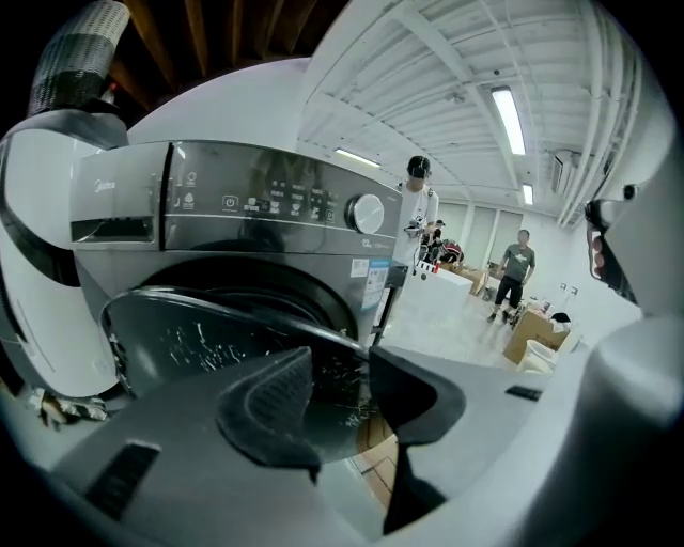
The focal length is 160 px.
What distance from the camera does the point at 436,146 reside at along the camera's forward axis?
106.77 inches

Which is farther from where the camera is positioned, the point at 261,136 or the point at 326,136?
the point at 326,136

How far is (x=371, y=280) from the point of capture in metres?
0.335

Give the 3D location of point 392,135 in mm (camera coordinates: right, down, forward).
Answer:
(1077, -2855, 2691)

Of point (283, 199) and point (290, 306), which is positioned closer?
point (283, 199)

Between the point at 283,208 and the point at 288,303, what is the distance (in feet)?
0.494

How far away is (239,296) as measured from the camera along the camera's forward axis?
0.702 feet

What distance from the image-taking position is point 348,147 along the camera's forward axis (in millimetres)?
3649

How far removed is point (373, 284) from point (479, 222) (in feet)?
22.911

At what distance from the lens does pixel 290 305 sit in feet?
0.861

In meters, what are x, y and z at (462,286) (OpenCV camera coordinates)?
(1.892, 0.239, 2.177)

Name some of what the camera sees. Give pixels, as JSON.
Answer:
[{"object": "door", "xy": [203, 343]}]

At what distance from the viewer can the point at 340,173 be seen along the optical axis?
0.235m

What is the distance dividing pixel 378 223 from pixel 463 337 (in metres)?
2.663

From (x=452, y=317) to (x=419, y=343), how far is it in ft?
3.919

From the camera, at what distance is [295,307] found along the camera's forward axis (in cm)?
26.9

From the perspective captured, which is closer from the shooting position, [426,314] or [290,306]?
[290,306]

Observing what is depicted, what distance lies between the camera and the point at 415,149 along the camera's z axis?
120.09 inches
